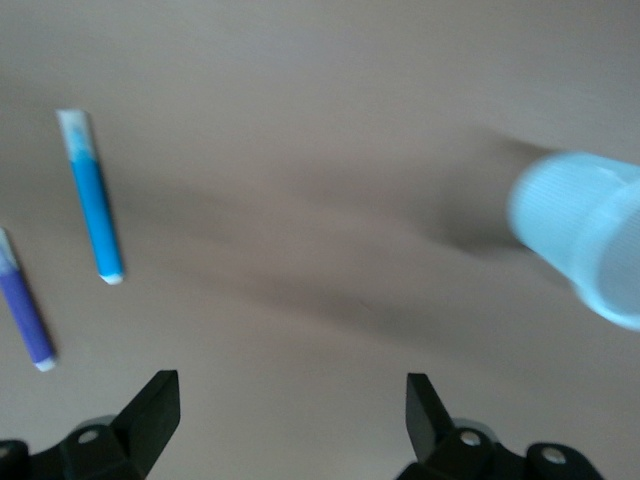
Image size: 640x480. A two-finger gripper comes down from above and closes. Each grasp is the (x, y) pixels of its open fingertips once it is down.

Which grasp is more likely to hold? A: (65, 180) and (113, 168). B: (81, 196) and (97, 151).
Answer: A

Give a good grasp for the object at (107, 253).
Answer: [[73, 203], [120, 201]]

